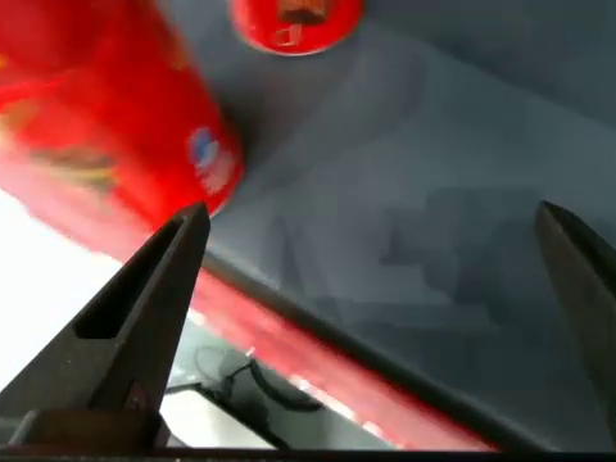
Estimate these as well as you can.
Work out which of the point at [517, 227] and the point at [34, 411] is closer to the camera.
the point at [34, 411]

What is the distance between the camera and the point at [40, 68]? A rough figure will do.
9 centimeters

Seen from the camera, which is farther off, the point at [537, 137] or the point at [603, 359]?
the point at [537, 137]

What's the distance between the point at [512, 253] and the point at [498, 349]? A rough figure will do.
4 centimeters

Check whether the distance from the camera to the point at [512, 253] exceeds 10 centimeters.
yes

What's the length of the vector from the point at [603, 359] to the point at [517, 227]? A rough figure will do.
10 centimeters

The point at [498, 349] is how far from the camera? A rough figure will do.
16 centimeters

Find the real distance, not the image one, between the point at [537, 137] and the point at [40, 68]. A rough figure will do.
19 centimeters

